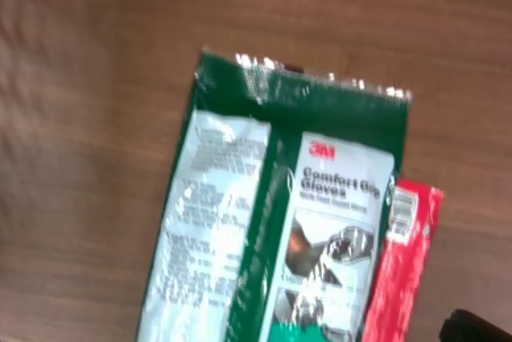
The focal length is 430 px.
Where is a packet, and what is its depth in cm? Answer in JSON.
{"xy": [276, 218], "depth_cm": 25.4}
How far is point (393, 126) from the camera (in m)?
0.277
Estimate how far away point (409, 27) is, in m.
0.288
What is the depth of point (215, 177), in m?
0.260
